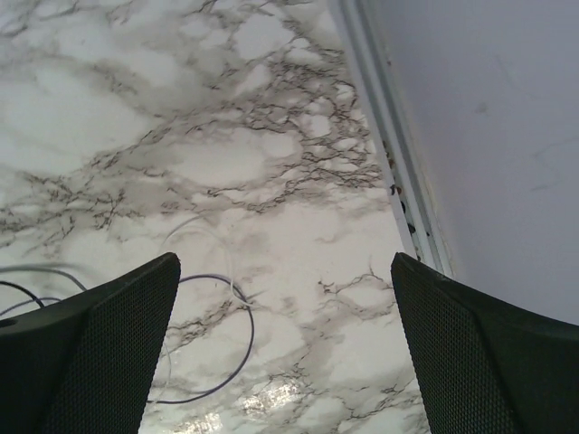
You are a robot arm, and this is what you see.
### Which is nearer to the camera, would you say: pixel 97,317 or pixel 371,209?
pixel 97,317

### Which is nearer to the camera, would you say: pixel 220,230 or pixel 456,409?
pixel 456,409

### how about pixel 189,153, is it farther than 0.5 metres from the camera
no

### Guess how far pixel 113,204 is from the lens.
roughly 0.290 metres

### Tell me if pixel 184,164 is nearer to the camera than 0.14 metres.
no

### Distance of pixel 113,204 relative to pixel 220,230?
roughly 0.089 metres

### Distance of pixel 97,317 relative to pixel 184,164?
roughly 0.235 metres

